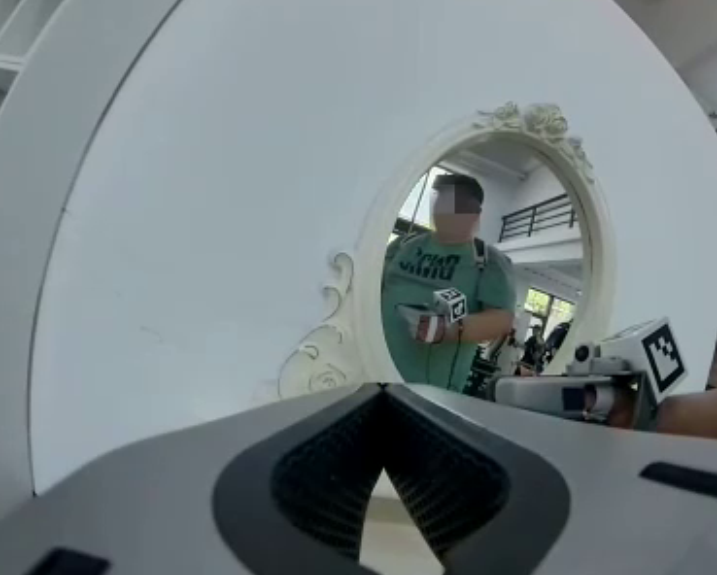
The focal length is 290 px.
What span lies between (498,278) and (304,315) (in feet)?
1.244

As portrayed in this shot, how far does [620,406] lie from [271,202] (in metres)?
0.568

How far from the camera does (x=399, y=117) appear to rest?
500 millimetres

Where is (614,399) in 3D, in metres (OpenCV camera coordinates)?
(0.201, 0.099, 0.183)

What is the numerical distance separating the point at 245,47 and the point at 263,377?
2.294ft

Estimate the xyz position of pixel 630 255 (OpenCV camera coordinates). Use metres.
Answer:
(0.594, -0.049, 0.488)

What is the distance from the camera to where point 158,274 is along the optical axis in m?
0.543

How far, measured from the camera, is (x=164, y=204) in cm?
53.6

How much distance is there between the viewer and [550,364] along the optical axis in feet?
1.715

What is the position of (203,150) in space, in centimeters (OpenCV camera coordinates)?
(-32.4, -26.8, 52.6)

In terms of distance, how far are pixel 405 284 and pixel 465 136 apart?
0.294 meters

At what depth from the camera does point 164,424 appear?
1.822ft

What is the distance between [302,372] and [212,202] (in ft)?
1.173

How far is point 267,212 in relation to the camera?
0.523m

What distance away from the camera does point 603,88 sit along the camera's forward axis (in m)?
0.475

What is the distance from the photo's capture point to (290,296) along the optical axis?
1.725 ft

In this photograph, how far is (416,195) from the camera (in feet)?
1.605

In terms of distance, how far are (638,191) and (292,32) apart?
89.2cm

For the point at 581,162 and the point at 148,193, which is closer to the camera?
the point at 581,162
